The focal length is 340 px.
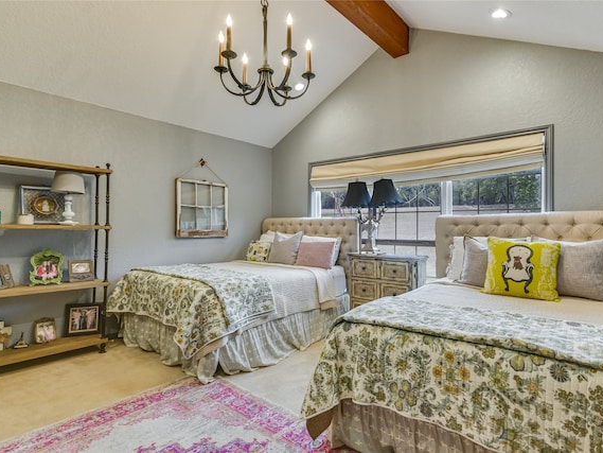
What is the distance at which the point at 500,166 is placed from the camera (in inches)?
122

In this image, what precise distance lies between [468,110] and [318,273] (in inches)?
85.3

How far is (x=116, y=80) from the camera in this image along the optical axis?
3.22 m

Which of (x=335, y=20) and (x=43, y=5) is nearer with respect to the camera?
(x=43, y=5)

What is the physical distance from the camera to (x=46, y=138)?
310cm

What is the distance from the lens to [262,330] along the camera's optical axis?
2895 millimetres

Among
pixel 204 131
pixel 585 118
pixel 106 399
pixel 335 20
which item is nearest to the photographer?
pixel 106 399

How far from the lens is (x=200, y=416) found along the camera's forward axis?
6.75 ft

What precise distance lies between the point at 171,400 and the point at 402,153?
310 cm

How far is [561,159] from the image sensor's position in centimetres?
279

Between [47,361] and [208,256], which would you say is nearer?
[47,361]

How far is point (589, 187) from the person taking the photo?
105 inches

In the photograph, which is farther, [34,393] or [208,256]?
[208,256]

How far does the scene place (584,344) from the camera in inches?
48.8

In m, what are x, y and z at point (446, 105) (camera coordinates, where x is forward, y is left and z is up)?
(3.40, -1.46, 1.21)

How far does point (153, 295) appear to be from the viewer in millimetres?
3019

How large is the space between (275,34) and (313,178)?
1.73 m

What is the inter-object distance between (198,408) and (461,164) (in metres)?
3.00

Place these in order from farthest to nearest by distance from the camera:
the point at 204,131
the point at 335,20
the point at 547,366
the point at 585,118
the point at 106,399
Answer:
the point at 204,131, the point at 335,20, the point at 585,118, the point at 106,399, the point at 547,366

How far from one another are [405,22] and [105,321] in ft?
13.7

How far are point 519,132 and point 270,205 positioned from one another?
3.19 meters

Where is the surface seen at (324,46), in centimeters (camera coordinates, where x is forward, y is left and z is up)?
(366, -25, 193)

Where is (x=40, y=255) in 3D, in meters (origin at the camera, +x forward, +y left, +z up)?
(3.00, 2.23, -0.25)
